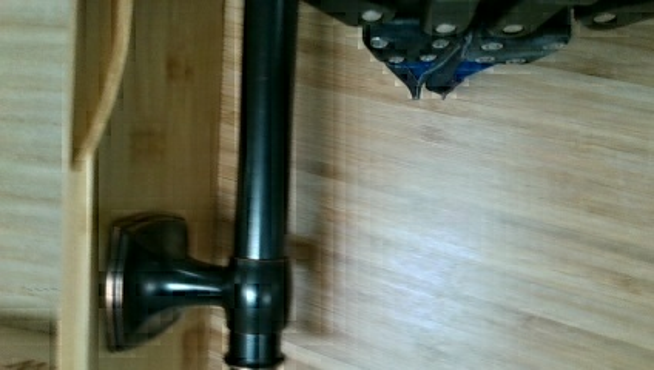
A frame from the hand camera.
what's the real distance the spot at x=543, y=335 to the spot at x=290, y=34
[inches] 6.9 in.
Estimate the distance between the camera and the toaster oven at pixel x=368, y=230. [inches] No toaster oven in this image.
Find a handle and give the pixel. x=262, y=137
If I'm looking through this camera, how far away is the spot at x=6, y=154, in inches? 11.1 in.
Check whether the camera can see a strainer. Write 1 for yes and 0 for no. 0
